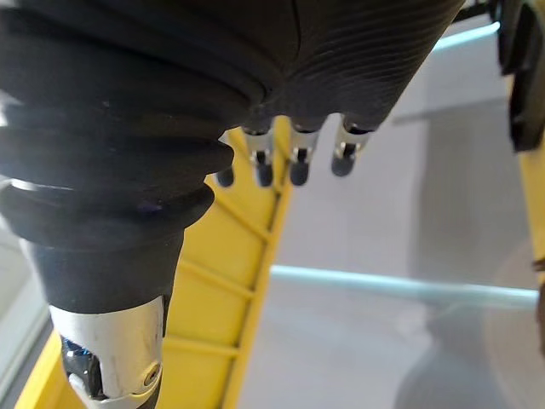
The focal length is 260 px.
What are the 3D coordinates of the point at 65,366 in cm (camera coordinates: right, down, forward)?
(-5.3, 4.0, 6.8)

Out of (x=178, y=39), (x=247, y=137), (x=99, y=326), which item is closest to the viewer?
(x=178, y=39)

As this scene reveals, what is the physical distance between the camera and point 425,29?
61mm

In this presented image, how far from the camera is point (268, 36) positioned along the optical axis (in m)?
0.051

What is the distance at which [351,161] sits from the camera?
15.2 cm

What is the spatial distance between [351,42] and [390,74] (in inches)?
0.81

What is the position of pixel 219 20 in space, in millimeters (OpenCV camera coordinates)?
(-8, -32, 42)

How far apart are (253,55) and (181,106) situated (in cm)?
1.8

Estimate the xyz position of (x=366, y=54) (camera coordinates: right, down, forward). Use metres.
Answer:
(0.026, -0.042, 0.066)

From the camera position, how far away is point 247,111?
2.64 inches

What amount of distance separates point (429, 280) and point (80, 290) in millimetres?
998

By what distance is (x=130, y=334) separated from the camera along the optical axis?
7.0 centimetres

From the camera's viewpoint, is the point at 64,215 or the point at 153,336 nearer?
the point at 64,215

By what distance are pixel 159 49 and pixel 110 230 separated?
0.034 metres

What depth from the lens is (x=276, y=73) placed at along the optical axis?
0.205 ft

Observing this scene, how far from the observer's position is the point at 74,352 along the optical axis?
6.6 cm

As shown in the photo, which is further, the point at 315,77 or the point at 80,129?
the point at 315,77

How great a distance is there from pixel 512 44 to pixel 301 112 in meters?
0.548

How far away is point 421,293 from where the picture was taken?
2.778ft

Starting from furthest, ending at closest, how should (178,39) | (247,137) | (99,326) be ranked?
(247,137), (99,326), (178,39)

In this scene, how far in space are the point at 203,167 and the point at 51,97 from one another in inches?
1.18

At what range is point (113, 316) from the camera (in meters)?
0.065
